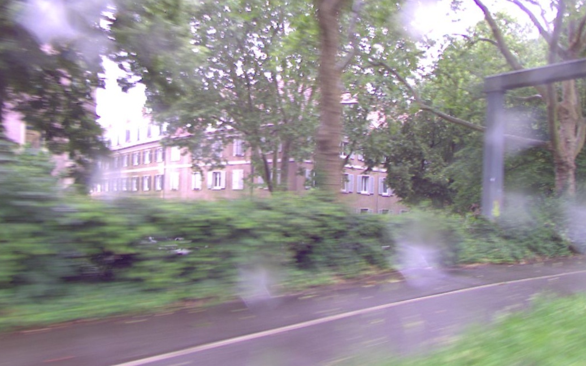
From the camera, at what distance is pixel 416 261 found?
10.9m

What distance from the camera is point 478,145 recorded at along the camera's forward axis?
23.5 meters

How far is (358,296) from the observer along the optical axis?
8.05 meters

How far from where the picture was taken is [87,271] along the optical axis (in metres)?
7.16

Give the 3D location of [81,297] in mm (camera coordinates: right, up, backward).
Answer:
(-2422, -1258, -6192)

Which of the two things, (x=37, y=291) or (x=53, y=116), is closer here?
(x=37, y=291)

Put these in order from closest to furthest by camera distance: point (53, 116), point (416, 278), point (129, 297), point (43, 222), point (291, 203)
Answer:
1. point (43, 222)
2. point (129, 297)
3. point (291, 203)
4. point (416, 278)
5. point (53, 116)

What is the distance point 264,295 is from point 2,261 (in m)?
3.48

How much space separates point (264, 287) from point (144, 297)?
2015 mm

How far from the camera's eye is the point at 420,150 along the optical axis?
3472cm

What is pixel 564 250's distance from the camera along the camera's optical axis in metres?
16.0

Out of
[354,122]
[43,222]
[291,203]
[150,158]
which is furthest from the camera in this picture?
[150,158]

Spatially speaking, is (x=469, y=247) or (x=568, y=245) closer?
(x=469, y=247)

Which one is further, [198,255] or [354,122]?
[354,122]

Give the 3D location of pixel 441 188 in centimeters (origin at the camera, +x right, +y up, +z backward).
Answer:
(922, -37, -3590)

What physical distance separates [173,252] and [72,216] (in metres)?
2.14

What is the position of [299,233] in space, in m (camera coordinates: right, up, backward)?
(0.09, -0.78, -8.92)

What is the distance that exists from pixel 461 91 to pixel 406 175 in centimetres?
796

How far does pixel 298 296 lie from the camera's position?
7.99 m

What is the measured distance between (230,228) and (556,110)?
44.1 feet

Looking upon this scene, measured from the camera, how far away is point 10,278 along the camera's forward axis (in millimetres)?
6006

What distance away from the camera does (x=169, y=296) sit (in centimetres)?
689

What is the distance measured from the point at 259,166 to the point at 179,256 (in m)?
30.2
